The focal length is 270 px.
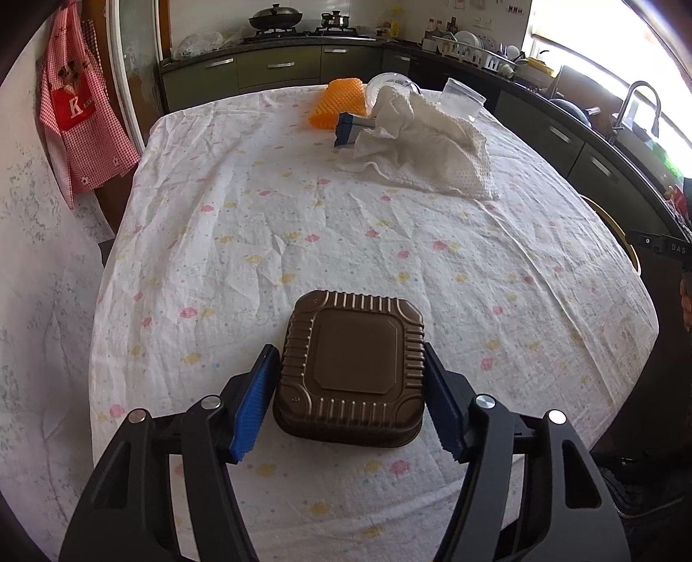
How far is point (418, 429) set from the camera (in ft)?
0.31

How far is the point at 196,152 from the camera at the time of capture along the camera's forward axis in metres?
0.23

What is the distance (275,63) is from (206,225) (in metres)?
1.34

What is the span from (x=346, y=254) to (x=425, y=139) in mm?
138

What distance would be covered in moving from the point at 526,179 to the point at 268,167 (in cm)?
29.4

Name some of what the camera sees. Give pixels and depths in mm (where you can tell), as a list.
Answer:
- clear cup (463, 97)
- brown ribbed food container (351, 368): 95 mm
- flowered tablecloth (302, 225): 171 mm
- white cloth (432, 147): 207 mm
- red apron (82, 112)

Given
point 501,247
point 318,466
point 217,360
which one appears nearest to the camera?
point 318,466

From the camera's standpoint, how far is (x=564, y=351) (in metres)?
0.13

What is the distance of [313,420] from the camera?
86 mm

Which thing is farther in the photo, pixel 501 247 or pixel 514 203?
pixel 514 203

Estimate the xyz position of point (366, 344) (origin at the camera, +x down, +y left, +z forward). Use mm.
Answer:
(23, -9, 100)

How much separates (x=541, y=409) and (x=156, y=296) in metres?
0.23

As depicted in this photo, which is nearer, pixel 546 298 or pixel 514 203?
pixel 546 298

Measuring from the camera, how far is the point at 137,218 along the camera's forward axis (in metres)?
0.17

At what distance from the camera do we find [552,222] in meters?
0.21

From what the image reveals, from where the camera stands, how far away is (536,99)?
0.56 meters

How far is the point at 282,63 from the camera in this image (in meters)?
0.97

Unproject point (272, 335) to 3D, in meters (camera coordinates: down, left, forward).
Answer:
(0.025, 0.035, 0.126)
